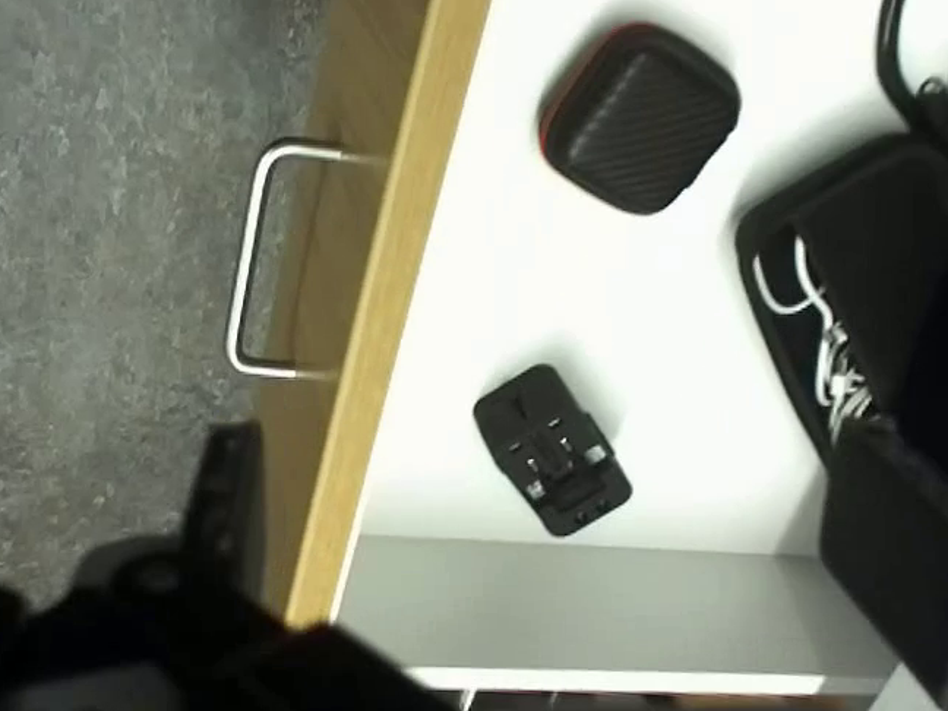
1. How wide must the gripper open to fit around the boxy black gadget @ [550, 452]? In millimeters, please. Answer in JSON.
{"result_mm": 50}
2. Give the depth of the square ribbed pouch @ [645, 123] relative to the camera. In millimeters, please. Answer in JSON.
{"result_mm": 445}
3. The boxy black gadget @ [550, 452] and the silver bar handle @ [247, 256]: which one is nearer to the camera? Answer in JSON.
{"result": "silver bar handle"}
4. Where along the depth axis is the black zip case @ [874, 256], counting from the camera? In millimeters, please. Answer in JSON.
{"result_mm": 485}
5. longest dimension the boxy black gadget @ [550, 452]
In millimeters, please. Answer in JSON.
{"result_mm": 84}
